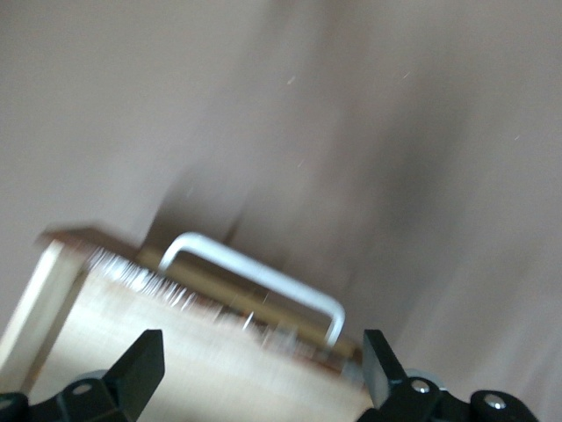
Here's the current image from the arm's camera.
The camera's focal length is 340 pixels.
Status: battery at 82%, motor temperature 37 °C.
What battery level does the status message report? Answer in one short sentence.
The battery is at 82%.
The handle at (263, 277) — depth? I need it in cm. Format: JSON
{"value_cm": 31.9}
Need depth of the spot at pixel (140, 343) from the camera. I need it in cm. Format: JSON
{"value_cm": 13.6}
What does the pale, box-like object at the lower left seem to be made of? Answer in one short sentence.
It seems to be made of wood.
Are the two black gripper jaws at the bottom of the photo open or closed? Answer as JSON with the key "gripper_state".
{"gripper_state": "open"}
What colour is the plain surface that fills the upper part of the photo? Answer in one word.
Grey
